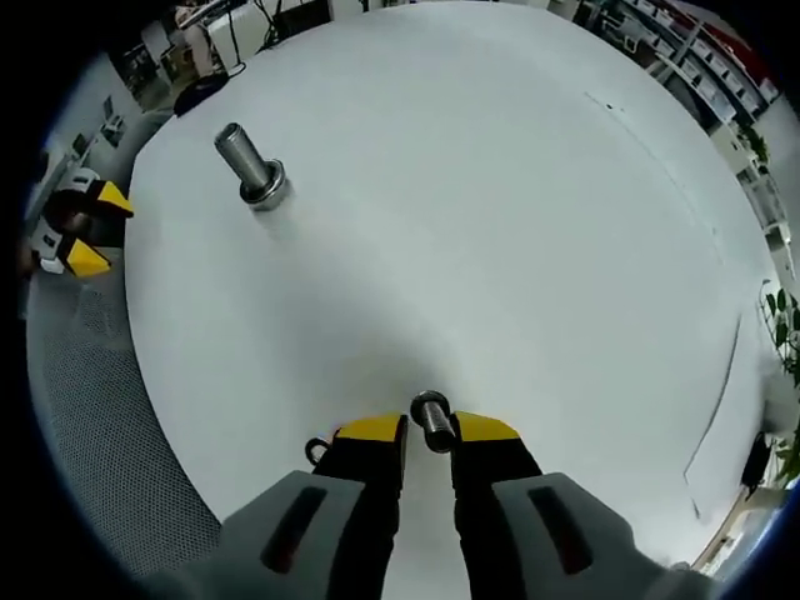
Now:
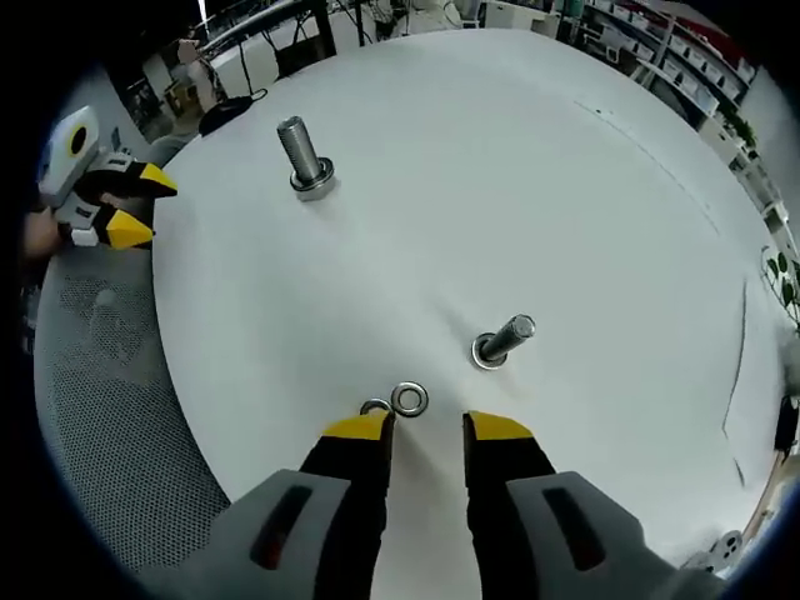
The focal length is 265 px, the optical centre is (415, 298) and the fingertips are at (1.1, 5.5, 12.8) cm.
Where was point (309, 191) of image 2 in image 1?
[260, 203]
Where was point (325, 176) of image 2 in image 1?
[275, 184]
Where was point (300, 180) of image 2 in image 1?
[248, 191]
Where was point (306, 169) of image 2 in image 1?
[254, 177]
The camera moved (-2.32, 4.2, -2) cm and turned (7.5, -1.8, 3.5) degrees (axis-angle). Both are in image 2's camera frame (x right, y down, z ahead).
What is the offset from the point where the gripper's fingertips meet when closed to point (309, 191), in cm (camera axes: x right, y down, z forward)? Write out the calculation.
In image 1: (260, 203)
Lens distortion: significant, but it mostly cancels in the depth
Without the rotation = (260, 203) rotated by (-7.5, 1.8, -3.5) degrees = (272, 251)
Disparity in y = 251 - 191 = 60 px
Pixels from centre = 251 - 298 = -47 px
Depth = (focal length * move down - pixels from centre * move ahead) / disparity = (265 * 4.2 - (-47) * (-2)) / 60 = (1113 - 94) / 60 = 1019 / 60 = 17.0 cm
Right of the camera ≈ -7.7 cm
Down from the camera ≈ -7.8 cm
From the fingertips = (right, down, depth) - fingertips = (-7.7, -7.8, 17.0) - (1.1, 5.5, 12.8) = (-8.8, -13.3, 4.2) cm
Between the fingers? no
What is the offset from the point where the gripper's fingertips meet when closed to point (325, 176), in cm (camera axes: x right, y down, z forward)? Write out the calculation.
In image 1: (275, 184)
Lens distortion: significant, but it mostly cancels in the depth
Without the rotation = (275, 184) rotated by (-7.5, 1.8, -3.5) degrees = (286, 232)
Disparity in y = 232 - 176 = 56 px
Pixels from centre = 232 - 298 = -66 px
Depth = (focal length * move down - pixels from centre * move ahead) / disparity = (265 * 4.2 - (-66) * (-2)) / 56 = (1113 - 132) / 56 = 981 / 56 = 17.5 cm
Right of the camera ≈ -6.8 cm
Down from the camera ≈ -9.1 cm
From the fingertips = (right, down, depth) - fingertips = (-6.8, -9.1, 17.5) - (1.1, 5.5, 12.8) = (-7.9, -14.6, 4.7) cm
Between the fingers? no
